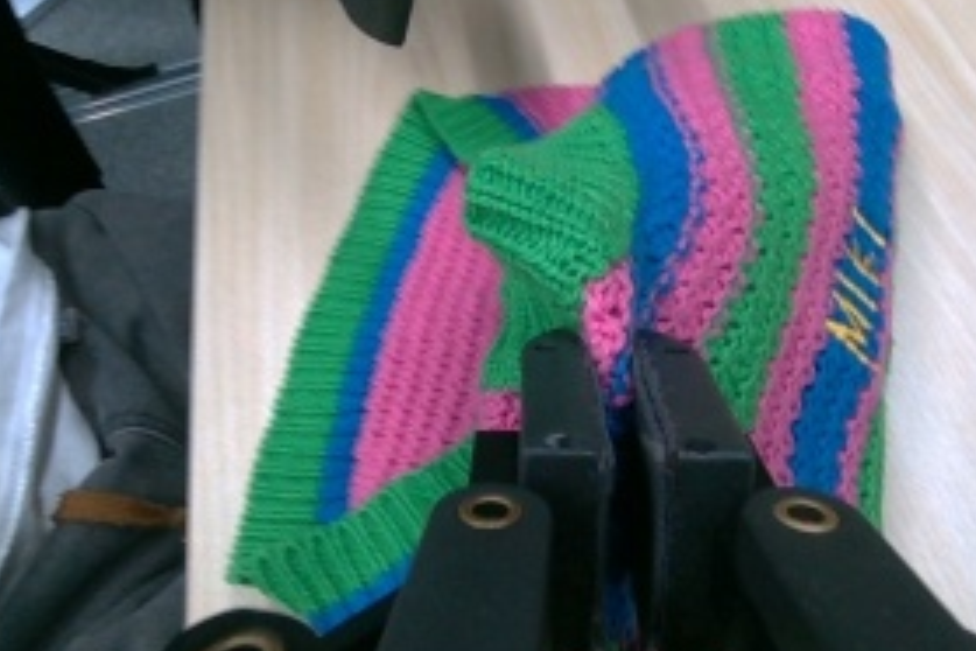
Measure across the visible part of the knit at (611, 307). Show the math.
Physical span ≈ 14.5 cm
Edges: (287, 372), (891, 252)
Span in pixels = √((891 - 287)² + (372 - 252)²) = 616 px
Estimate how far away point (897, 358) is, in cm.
17.3
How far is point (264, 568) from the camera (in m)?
0.17
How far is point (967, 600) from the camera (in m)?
0.15
